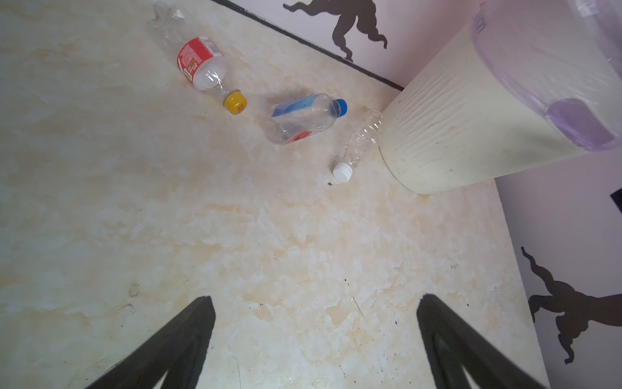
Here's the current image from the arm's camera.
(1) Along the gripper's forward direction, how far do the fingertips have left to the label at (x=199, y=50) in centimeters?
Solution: Depth-wise, along the approach, the label at (x=199, y=50) lies in front of the fingers by 27.2 cm.
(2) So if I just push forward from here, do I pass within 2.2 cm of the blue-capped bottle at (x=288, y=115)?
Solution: No.
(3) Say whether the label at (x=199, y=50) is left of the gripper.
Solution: Yes.
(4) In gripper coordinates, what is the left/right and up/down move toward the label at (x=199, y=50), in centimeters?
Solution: The sideways and vertical offset from the gripper's axis to the label at (x=199, y=50) is 15.1 cm left and 10.9 cm up.
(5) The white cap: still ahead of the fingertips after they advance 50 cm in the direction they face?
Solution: No.
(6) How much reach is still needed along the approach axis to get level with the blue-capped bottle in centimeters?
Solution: The axial distance from the jaws to the blue-capped bottle is 28.5 cm.
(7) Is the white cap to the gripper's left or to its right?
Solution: From the hand's current position, the white cap is to the right.
